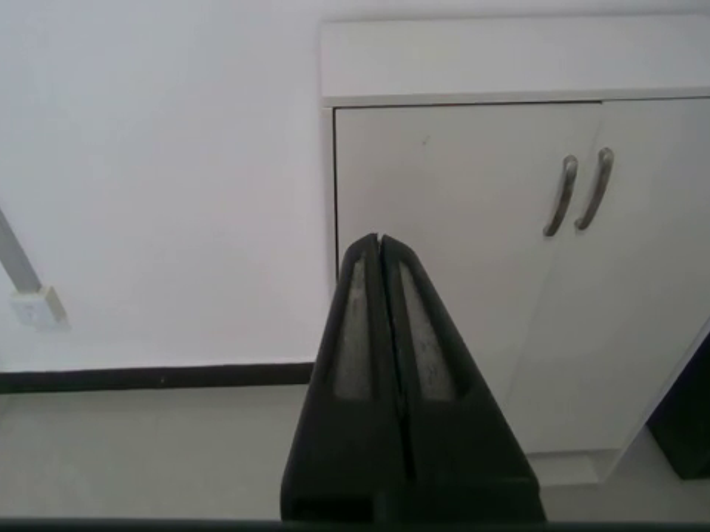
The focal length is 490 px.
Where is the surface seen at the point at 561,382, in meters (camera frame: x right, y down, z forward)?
(0.272, 0.154, 0.649)

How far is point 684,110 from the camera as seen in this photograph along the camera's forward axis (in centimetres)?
41.9

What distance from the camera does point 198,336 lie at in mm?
914

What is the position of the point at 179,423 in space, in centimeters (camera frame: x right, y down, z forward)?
(-34.8, 31.1, 94.4)

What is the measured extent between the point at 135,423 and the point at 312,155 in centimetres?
65.4

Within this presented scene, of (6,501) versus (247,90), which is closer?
(247,90)

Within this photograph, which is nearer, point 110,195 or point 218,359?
point 110,195

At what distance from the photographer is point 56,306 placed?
2.748 feet

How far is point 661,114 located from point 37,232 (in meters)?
0.83

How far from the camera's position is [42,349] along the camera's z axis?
0.91m

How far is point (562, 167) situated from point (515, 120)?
0.07 meters

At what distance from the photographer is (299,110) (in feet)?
2.15

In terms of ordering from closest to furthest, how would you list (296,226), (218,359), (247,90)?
(247,90)
(296,226)
(218,359)

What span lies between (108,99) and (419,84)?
447 millimetres

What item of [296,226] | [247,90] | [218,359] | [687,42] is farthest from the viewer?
[218,359]

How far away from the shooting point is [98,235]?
759mm

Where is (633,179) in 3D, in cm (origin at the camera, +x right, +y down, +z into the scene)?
(25.7, -8.0, 45.8)

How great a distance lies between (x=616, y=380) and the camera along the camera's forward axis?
0.66m

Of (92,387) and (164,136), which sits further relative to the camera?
(92,387)

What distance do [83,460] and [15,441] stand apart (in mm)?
156

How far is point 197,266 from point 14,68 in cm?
36.7

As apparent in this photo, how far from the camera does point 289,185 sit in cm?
72.6

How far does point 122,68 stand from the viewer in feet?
1.99
